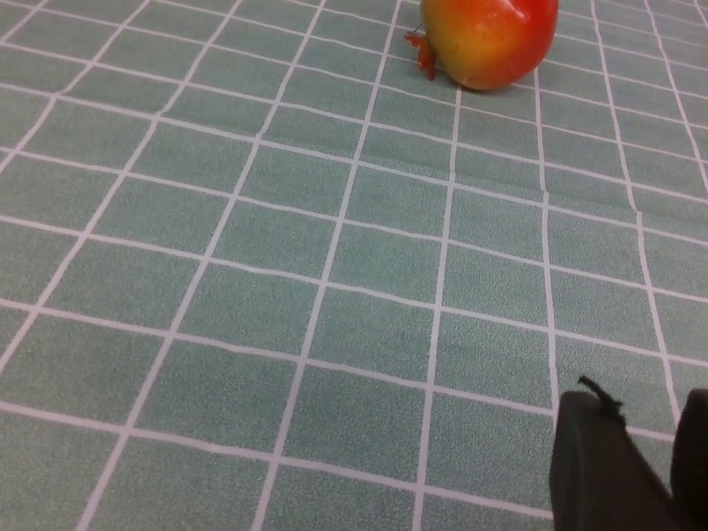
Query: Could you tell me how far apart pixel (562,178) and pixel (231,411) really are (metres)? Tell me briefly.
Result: Looks like 0.213 meters.
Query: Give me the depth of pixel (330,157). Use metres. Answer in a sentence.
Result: That's 0.322 meters.
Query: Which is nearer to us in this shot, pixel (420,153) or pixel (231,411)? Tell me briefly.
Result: Going with pixel (231,411).
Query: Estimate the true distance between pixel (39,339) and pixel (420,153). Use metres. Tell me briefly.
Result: Close to 0.194 meters.
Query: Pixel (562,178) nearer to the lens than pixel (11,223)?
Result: nope
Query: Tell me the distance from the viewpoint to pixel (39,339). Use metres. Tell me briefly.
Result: About 0.230 meters.
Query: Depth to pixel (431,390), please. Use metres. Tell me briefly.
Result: Depth: 0.238 meters.
